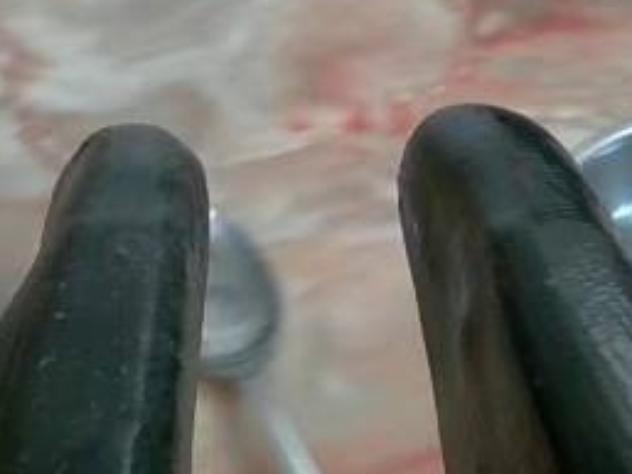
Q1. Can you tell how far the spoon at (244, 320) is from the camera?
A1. Depth: 27.4cm.

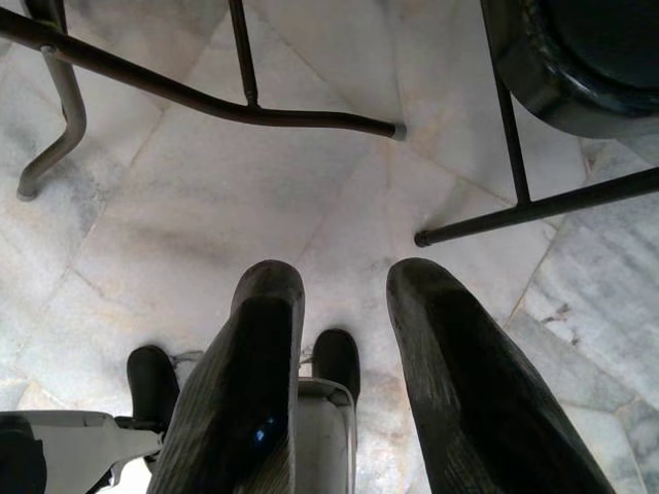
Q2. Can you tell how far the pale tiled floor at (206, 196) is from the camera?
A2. Depth: 67.6cm.

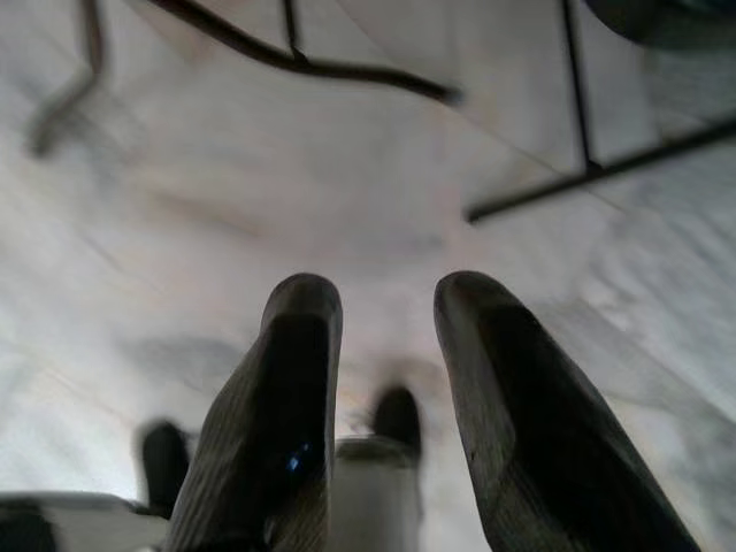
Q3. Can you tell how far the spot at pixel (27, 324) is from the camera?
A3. Depth: 71.2cm.

